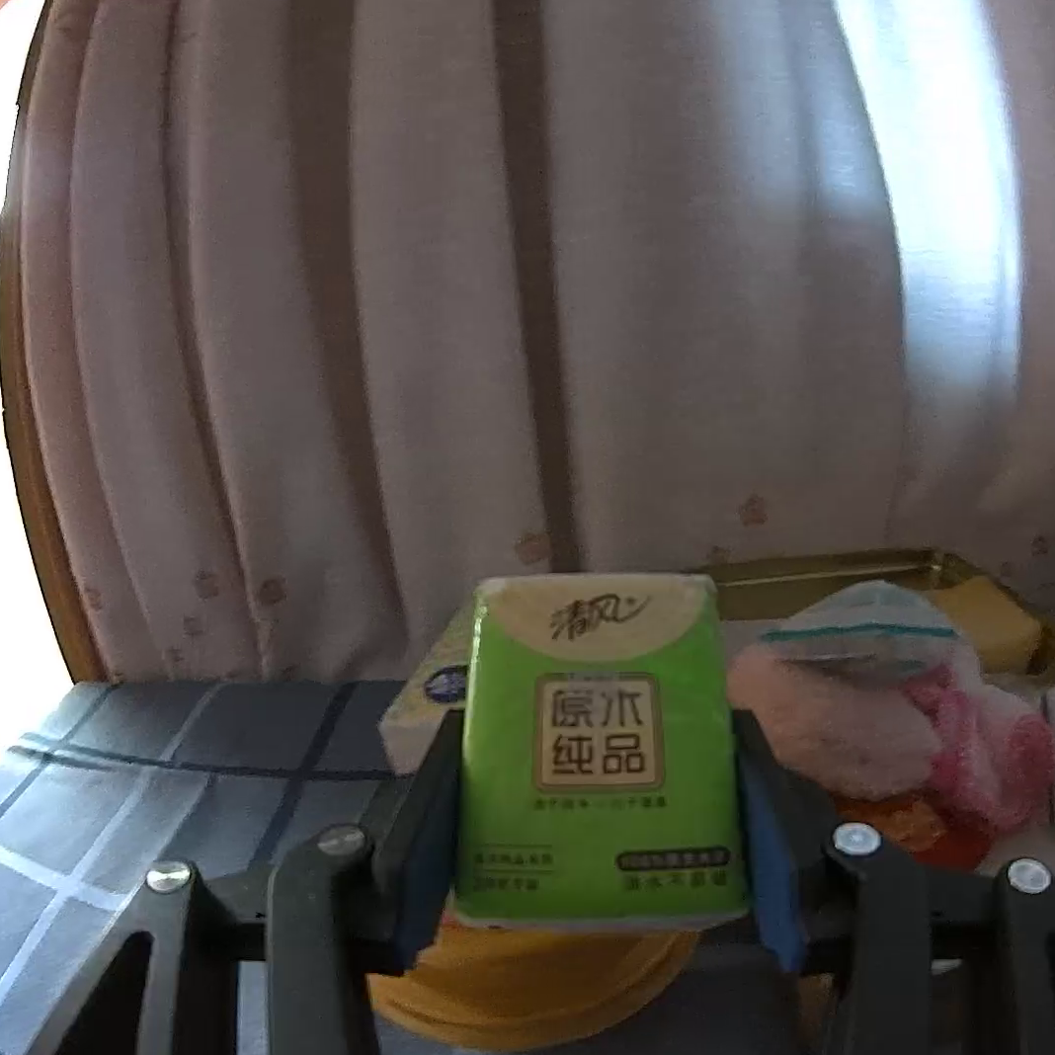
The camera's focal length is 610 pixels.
9 cm of clearance, enough for the green tissue pack? Format: JSON
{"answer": true}
